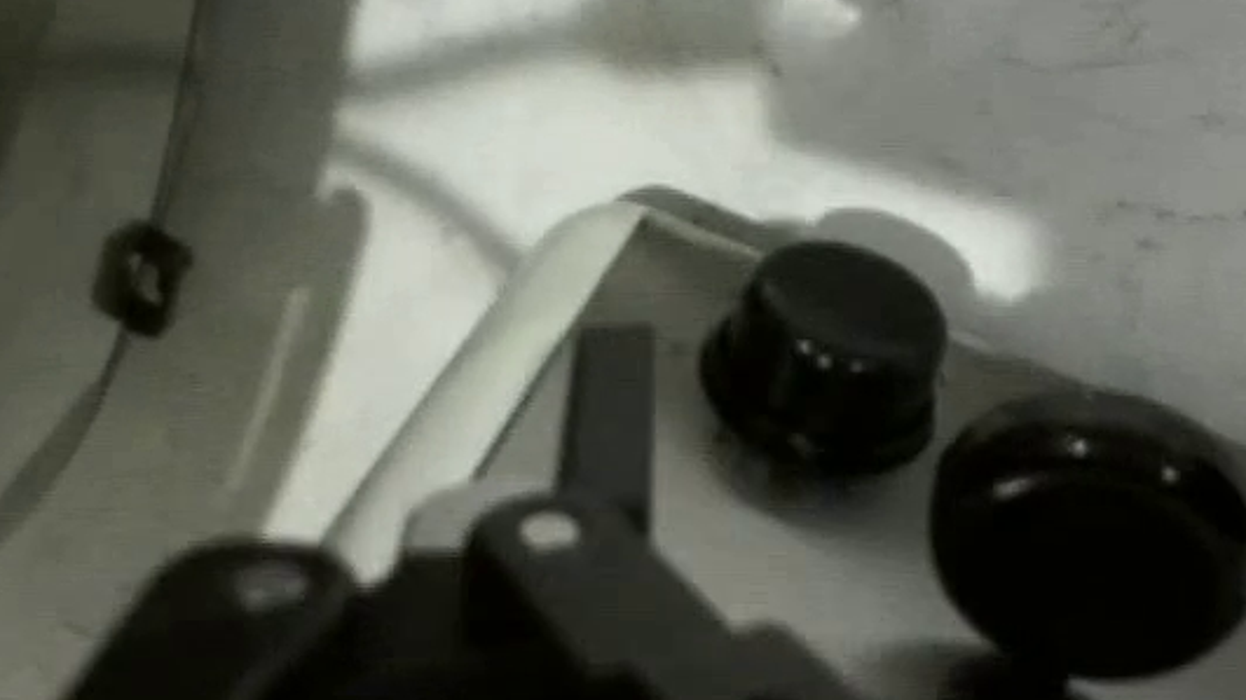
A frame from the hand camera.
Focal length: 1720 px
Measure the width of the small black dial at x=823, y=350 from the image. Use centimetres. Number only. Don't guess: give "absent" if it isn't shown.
2.6

